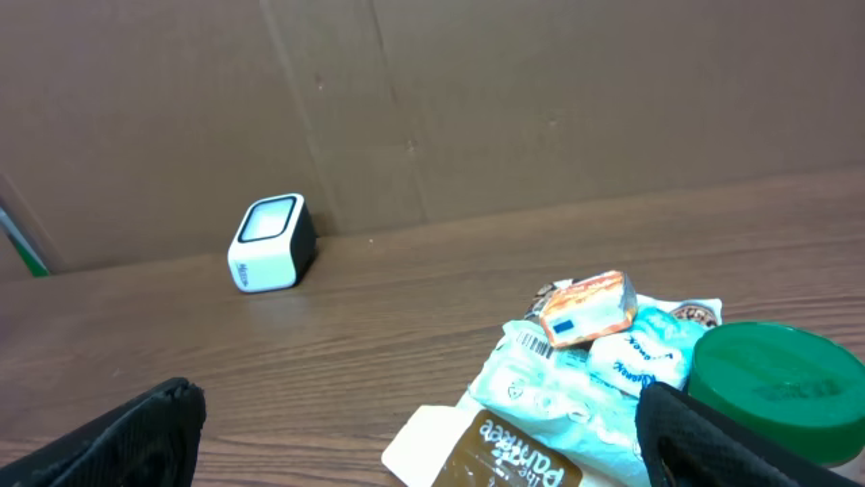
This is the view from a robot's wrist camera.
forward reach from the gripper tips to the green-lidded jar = 8.0 cm
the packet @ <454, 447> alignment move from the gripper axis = 1.5 cm right / 15.1 cm down
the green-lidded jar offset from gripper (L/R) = 15.5 cm right
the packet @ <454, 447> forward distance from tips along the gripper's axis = 11.7 cm
